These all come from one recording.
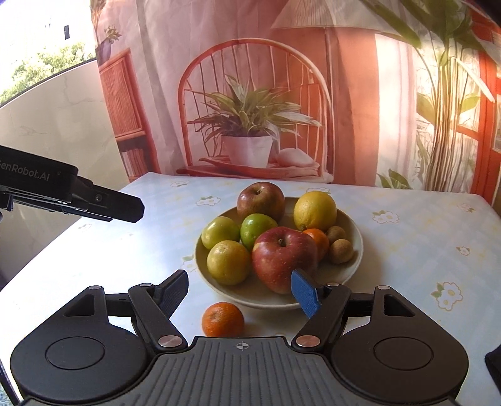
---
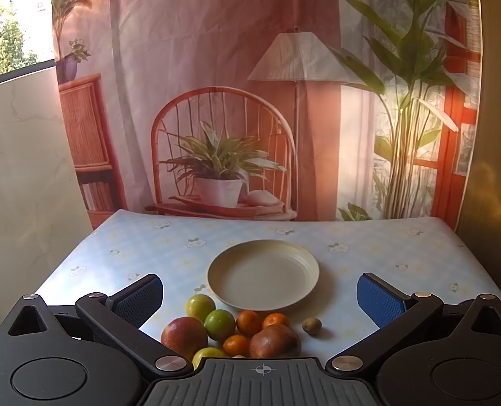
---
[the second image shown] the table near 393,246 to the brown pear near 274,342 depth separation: 9 inches
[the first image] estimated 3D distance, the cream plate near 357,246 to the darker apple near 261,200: 5 inches
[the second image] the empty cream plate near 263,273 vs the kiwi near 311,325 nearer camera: The kiwi
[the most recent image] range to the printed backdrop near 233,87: 27 inches
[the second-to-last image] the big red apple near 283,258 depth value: 8 inches
